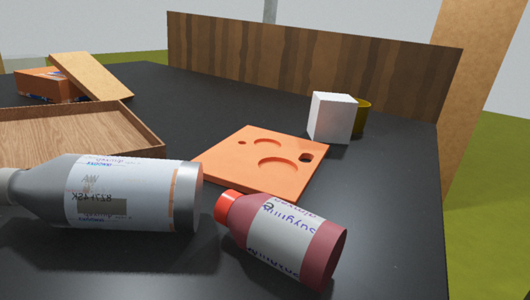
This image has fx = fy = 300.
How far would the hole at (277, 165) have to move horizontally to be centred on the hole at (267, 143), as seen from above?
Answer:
Approximately 2.7 inches
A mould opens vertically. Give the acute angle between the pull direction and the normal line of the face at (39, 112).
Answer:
Approximately 90 deg
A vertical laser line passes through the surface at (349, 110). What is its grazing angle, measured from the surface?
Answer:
Approximately 0 deg
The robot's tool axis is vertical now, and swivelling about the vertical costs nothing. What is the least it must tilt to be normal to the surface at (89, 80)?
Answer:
Approximately 33 deg
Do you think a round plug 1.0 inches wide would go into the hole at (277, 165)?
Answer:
Yes
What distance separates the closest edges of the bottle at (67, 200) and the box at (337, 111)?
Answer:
Approximately 9.4 inches
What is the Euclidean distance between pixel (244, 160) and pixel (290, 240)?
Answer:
Approximately 7.1 inches
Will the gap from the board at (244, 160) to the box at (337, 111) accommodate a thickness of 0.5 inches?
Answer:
Yes
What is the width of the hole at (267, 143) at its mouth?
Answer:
Approximately 1.6 inches
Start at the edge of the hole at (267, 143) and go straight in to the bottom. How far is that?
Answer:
Approximately 0.2 inches
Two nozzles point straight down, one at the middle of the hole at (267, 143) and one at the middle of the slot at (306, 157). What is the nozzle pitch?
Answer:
Approximately 2.5 inches
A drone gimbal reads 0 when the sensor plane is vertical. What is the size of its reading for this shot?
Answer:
Approximately 24 deg
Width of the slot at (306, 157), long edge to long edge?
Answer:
Approximately 0.7 inches
